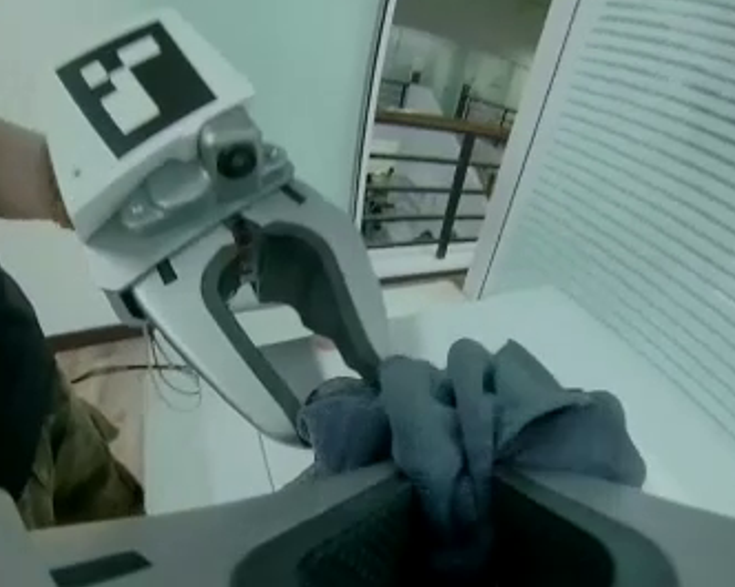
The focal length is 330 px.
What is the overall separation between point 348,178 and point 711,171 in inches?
49.02

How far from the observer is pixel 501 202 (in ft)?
1.832

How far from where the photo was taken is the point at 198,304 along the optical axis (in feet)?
0.463

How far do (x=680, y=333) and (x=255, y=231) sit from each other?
0.462 meters

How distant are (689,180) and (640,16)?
239 millimetres

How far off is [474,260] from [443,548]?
0.617m

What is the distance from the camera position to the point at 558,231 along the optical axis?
0.460m

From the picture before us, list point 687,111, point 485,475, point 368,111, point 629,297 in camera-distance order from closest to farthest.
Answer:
point 485,475, point 687,111, point 629,297, point 368,111

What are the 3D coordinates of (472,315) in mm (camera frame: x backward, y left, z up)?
(-255, -83, -18)

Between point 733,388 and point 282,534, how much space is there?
0.468 metres

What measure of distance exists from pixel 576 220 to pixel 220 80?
1.560ft

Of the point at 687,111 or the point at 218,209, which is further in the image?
the point at 687,111

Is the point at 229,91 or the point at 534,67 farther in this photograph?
the point at 534,67

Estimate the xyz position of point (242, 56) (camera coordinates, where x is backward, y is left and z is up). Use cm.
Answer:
(-99.4, 45.0, 76.4)

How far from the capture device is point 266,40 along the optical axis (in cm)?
99.0

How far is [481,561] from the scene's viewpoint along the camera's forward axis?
0.086 m

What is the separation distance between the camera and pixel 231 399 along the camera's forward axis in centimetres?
13.4

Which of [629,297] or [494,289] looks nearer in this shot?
[629,297]

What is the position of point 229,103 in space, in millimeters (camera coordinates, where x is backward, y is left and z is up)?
(-135, 62, 80)

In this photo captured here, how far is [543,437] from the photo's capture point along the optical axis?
0.090 m

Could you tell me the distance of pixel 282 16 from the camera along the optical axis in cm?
95.9

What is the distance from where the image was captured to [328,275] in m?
0.168

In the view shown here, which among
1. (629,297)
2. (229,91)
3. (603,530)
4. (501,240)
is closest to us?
(603,530)
